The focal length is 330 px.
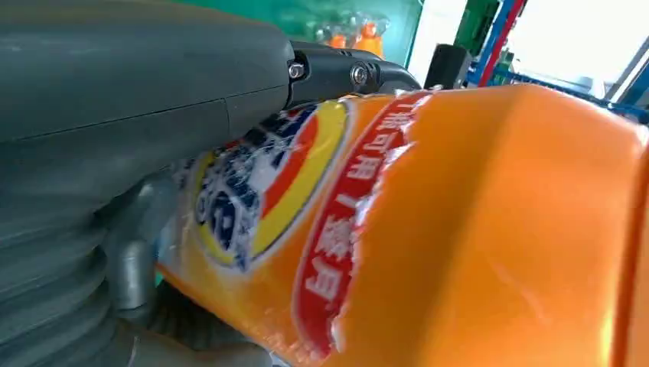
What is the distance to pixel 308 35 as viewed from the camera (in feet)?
1.503

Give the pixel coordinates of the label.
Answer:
(306, 199)

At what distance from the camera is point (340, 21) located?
0.509m
